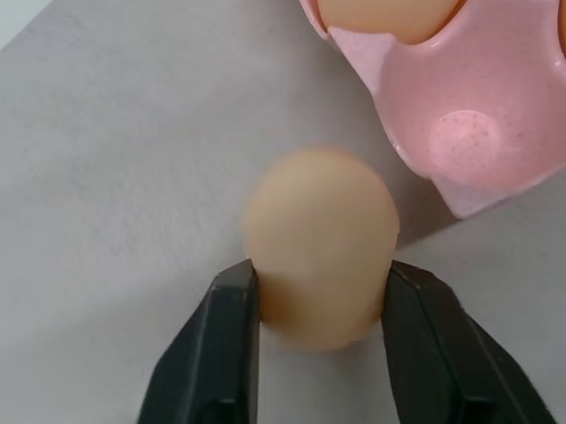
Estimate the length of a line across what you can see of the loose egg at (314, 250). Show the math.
Actual span: about 3.5 cm
Endpoints: (244, 250), (394, 250)
Span in the image = 394 - 244 = 150 px
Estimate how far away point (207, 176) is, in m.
0.13
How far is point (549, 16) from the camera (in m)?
0.10
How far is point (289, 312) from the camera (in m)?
0.10
